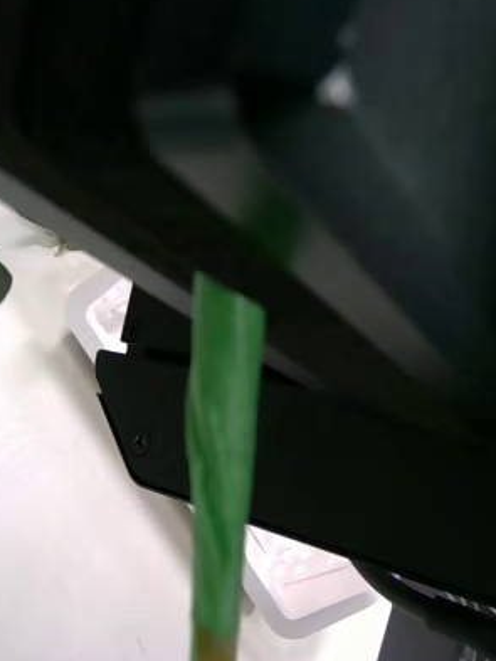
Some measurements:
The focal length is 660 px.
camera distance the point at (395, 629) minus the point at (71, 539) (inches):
78
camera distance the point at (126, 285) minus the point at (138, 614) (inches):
3
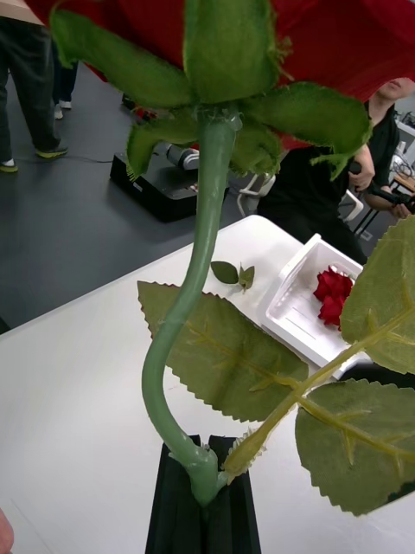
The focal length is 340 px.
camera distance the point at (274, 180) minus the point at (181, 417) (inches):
41
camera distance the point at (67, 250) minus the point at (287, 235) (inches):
27
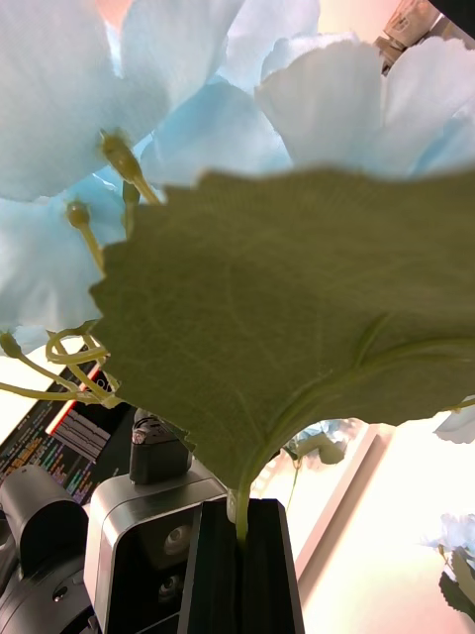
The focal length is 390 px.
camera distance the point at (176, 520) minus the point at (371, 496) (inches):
-18
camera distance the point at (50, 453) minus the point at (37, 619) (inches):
63
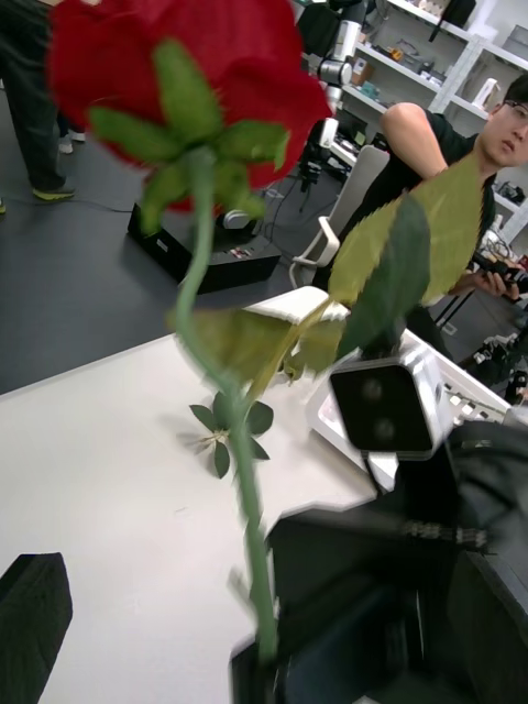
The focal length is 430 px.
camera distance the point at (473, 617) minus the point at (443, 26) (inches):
-175
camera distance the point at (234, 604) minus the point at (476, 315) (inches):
-127
